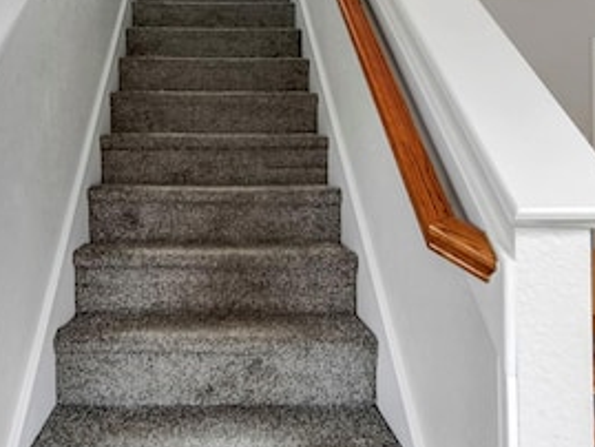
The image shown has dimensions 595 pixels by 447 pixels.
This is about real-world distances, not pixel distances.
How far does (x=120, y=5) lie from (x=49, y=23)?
4.37ft

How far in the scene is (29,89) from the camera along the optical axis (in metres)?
1.51

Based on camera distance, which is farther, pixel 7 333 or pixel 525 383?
pixel 7 333

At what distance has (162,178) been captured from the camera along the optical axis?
2397 mm

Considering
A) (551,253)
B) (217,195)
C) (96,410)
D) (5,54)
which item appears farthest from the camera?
(217,195)

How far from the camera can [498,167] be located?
1.04 metres

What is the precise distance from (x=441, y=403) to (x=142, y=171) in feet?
4.66

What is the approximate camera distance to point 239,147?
7.94 feet

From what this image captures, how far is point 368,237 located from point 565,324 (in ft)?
2.79

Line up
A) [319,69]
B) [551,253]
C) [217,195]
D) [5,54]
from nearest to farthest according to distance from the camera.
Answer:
[551,253], [5,54], [217,195], [319,69]

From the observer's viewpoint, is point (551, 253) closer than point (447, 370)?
Yes

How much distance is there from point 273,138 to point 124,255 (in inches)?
31.3

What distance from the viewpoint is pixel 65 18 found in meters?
1.83

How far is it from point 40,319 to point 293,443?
0.68 meters

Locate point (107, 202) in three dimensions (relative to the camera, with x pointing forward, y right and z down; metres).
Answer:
(2.12, -0.63, -0.07)

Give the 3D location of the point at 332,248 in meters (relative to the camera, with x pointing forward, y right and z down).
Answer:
(2.05, 0.10, 0.07)

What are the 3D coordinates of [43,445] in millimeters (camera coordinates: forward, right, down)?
(1500, -590, 509)

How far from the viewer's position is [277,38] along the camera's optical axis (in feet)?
9.92

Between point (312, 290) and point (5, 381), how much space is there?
35.8 inches

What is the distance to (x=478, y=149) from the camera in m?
1.09

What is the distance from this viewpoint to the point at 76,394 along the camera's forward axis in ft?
5.59

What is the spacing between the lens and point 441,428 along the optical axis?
1.38m

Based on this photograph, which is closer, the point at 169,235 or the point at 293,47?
the point at 169,235
